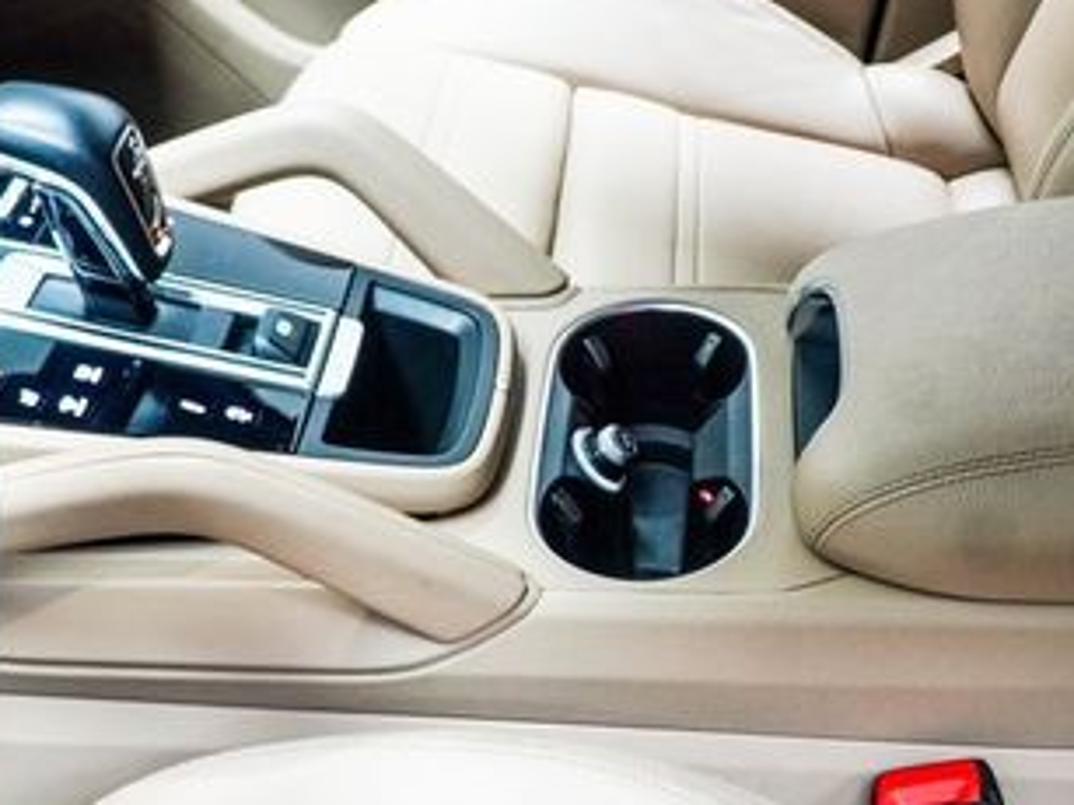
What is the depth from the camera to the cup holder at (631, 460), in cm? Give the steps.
Opposite edges: (645, 304), (645, 582)
Real span across the line of sight ≈ 12.0 cm
Span in the image = 582 − 304 = 278 px
Focal length ≈ 1680 px
Depth = focal length × real span / span in the image = 1680 × 12.0 / 278 = 72.5 cm
